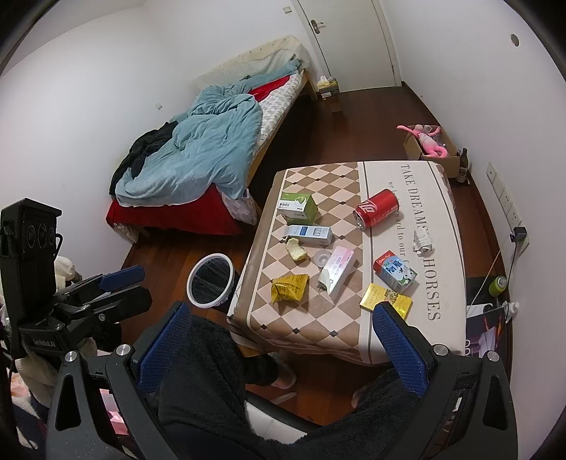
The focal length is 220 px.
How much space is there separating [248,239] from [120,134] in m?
1.72

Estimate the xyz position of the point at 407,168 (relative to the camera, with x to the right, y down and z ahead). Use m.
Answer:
(0.384, -0.220, 0.569)

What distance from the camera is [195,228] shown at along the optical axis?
1.28m

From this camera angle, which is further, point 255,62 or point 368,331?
point 255,62

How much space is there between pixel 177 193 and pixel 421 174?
1042 mm

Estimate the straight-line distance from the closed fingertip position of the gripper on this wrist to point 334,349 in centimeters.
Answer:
36.2

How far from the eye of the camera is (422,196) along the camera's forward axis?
19.59 inches

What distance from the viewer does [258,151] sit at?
100.3 centimetres

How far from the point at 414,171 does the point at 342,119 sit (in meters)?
1.45

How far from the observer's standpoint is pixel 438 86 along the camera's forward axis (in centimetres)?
89.7

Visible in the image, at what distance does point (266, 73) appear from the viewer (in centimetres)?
190.1

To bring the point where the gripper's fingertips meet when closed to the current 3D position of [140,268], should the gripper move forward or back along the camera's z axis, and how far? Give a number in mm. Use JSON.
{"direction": "forward", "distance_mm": 73}

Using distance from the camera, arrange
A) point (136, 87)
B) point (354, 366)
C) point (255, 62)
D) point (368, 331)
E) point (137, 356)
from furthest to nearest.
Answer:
point (255, 62) → point (136, 87) → point (354, 366) → point (368, 331) → point (137, 356)

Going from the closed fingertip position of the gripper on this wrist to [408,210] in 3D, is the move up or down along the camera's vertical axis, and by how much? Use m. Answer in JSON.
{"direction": "up", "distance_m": 0.113}

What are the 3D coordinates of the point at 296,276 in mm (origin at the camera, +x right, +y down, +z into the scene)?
(31, 82, 484)

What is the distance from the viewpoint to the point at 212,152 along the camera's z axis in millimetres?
890

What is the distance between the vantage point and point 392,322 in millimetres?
92

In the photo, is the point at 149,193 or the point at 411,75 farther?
the point at 411,75

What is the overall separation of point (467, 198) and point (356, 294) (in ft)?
3.25

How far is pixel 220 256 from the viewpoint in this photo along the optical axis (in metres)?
0.89

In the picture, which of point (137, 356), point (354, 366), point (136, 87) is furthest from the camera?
point (136, 87)

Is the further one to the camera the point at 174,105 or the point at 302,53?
the point at 174,105

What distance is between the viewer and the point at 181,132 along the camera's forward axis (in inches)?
47.69

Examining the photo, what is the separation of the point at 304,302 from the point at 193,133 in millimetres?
1219

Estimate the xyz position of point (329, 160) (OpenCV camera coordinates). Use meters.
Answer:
(0.325, -0.551, 1.416)

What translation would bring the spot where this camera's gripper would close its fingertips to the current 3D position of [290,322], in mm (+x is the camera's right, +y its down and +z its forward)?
(15, 144, 324)

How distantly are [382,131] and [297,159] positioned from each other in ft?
2.35
